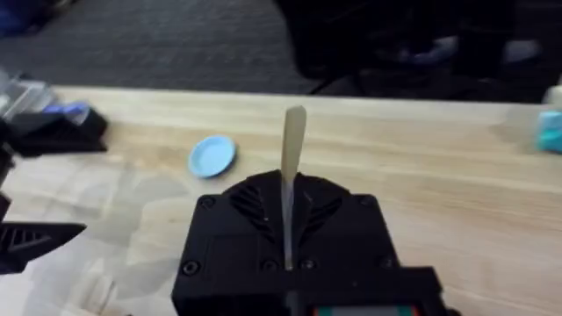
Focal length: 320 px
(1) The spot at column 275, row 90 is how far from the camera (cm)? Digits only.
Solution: 187.4
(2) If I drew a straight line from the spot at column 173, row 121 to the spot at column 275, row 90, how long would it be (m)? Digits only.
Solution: 1.308
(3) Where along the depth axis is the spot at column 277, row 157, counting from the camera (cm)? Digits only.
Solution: 50.0
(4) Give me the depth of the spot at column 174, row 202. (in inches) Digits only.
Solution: 19.8
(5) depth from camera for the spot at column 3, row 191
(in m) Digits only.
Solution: 0.628
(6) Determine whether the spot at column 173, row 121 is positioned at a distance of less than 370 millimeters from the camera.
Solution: Nope.
